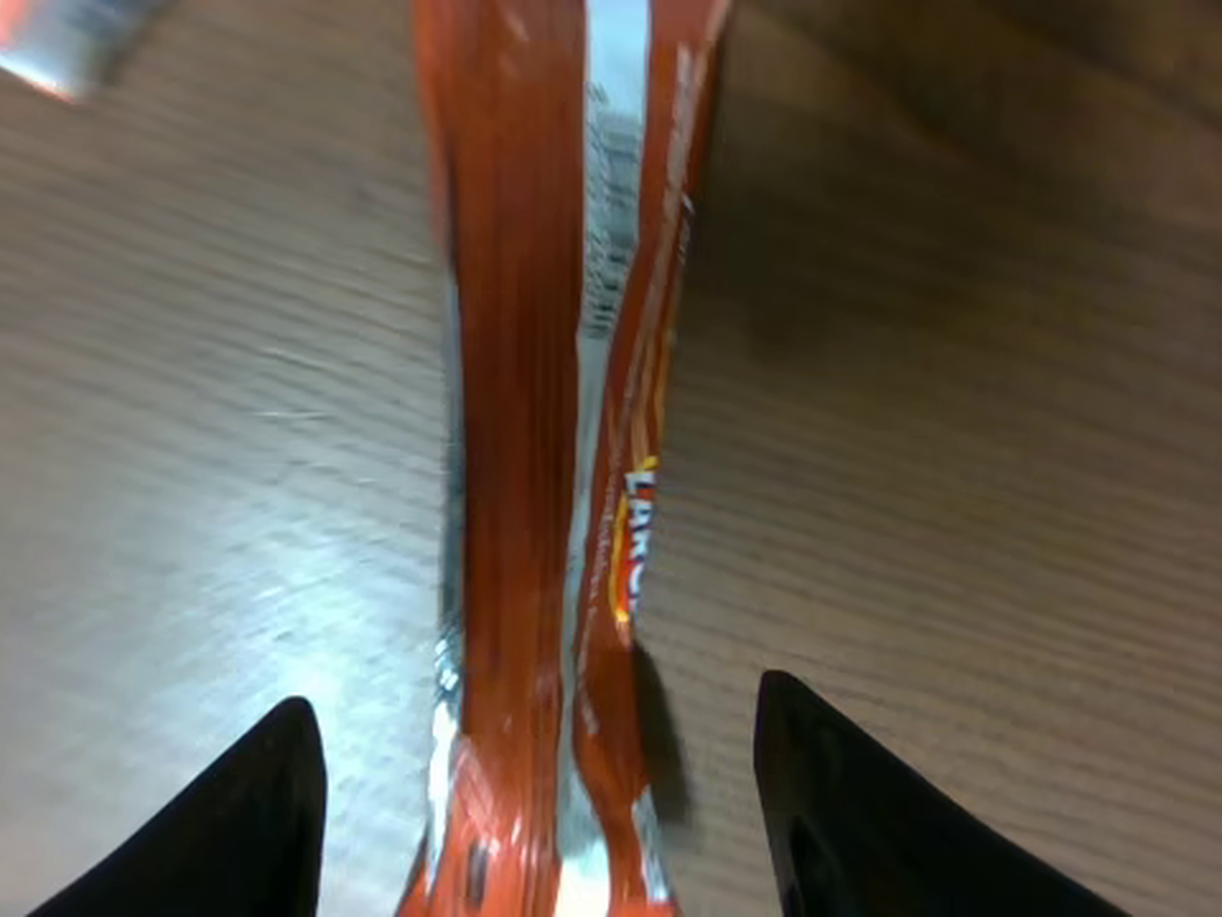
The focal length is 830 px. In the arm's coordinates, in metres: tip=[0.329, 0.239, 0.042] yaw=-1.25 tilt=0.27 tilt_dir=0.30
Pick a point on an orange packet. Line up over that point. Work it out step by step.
Orange packet: at (563, 80)
Spot straight below the gripper: (513, 614)
Gap right in the image ≈ 0.007 m
Gap up in the image ≈ 0.086 m
Image right, in the arm's axes = (cos(yaw), sin(yaw)) = (cos(-1.25), sin(-1.25)) = (0.315, -0.949)
Image up, in the arm's axes = (-sin(yaw), cos(yaw)) = (0.949, 0.315)
Move = gap right · image right + gap up · image up = 0.007 · (0.315, -0.949) + 0.086 · (0.949, 0.315) = (0.084, 0.020) m
New position = tip + move = (0.329, 0.239) + (0.084, 0.020) = (0.413, 0.259) m
Distance to move = √(0.084² + 0.020²) = 0.086 m
Lined up already (within 0.02 m)? 0.086 ≥ 0.02, so no
